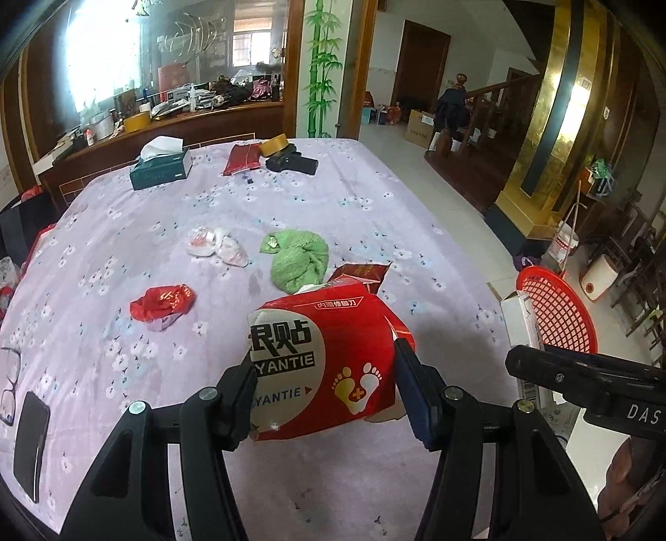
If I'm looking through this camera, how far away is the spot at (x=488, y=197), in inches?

79.3 in

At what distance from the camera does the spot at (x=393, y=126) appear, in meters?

3.703 m

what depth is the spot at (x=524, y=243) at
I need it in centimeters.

154.6 cm

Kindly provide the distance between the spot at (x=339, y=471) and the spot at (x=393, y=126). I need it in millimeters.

4570 mm

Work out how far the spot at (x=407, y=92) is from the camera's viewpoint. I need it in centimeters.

360.6 cm

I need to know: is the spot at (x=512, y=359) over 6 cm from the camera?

Yes

